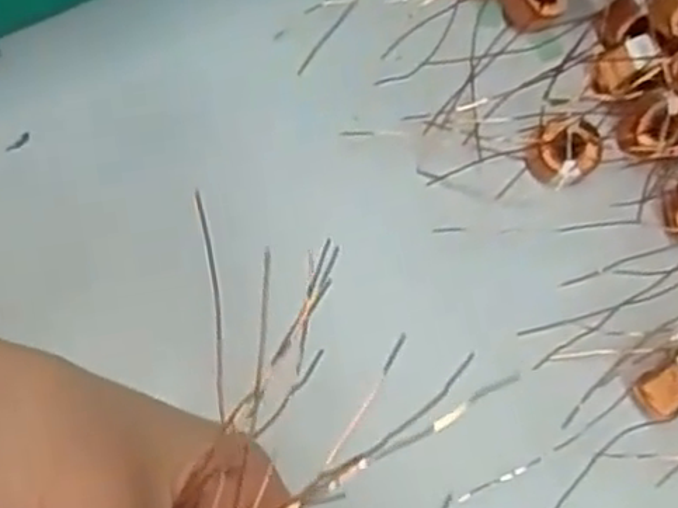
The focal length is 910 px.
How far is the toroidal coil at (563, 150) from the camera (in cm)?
33.3
